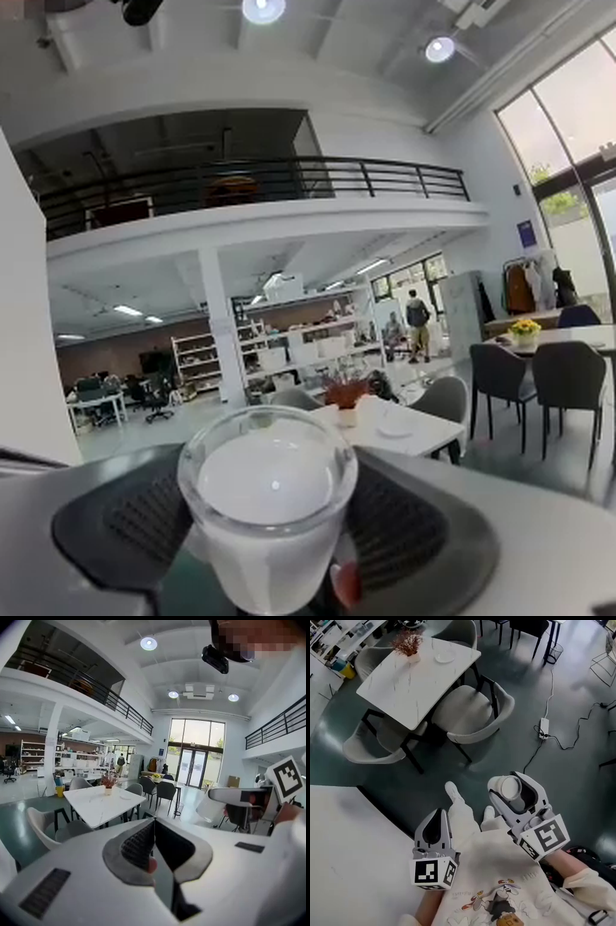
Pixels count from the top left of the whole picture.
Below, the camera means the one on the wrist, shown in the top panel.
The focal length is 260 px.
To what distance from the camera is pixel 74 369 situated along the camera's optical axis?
6038 mm

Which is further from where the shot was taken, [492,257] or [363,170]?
[492,257]

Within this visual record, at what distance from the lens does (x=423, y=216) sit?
13.770ft

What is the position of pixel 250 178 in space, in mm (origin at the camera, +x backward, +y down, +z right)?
(-3552, -1914, -795)

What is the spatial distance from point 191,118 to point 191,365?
6498mm

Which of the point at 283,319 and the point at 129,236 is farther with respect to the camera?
the point at 283,319

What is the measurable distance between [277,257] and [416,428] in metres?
4.437

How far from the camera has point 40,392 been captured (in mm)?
699

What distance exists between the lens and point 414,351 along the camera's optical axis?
6472 millimetres

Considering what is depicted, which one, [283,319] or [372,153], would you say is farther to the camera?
[283,319]

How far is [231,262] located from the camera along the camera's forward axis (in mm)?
4467

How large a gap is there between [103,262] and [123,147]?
3.919 meters

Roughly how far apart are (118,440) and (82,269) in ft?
11.569

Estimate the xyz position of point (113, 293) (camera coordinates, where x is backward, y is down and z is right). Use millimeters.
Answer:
(-4176, -336, -3737)

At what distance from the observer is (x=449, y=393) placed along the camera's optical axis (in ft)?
4.089

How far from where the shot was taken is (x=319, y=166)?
159.57 inches

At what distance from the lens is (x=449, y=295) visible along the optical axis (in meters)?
5.581
